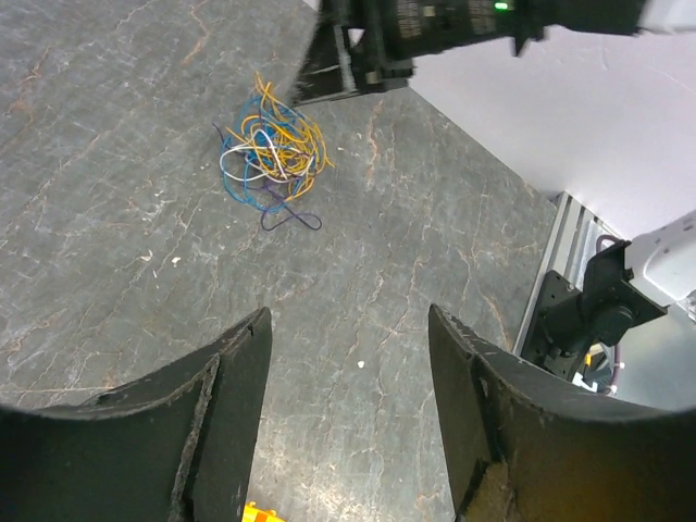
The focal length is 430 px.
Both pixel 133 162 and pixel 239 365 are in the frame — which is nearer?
pixel 239 365

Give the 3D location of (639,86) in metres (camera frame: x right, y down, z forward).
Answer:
(0.400, -0.246, 0.592)

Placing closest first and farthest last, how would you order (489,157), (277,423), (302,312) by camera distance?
(277,423) < (302,312) < (489,157)

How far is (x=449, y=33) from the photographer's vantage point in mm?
329

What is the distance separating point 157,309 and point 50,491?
350mm

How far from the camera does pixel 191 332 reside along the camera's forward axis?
1.214 feet

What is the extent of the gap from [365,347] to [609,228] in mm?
562

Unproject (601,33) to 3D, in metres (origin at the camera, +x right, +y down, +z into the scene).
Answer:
(0.167, -0.155, 0.286)

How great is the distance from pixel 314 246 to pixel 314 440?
20.0 centimetres

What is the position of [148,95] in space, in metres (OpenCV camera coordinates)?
(-0.232, -0.187, 0.475)

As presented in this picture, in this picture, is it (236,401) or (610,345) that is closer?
(236,401)

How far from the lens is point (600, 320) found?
45.4 centimetres

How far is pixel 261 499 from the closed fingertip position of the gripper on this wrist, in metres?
0.256

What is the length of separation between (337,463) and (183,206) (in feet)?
0.935

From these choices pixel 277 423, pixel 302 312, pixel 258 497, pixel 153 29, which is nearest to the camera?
pixel 258 497

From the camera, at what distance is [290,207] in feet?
1.580

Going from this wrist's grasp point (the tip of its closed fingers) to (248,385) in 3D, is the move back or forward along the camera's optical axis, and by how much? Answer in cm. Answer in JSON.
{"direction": "back", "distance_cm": 3.5}

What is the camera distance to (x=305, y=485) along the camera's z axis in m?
0.349

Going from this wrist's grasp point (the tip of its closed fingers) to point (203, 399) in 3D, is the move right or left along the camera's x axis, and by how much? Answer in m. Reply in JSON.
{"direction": "left", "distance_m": 0.026}

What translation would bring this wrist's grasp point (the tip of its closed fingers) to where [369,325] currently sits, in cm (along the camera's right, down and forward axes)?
(1.7, 4.7, 30.0)

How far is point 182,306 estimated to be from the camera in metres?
0.378

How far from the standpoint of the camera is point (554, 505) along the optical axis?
0.203ft

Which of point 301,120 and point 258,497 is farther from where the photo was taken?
point 301,120

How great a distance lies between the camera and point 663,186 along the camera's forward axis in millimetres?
669

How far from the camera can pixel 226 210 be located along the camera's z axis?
44.4 centimetres

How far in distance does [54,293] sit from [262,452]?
21.2 cm
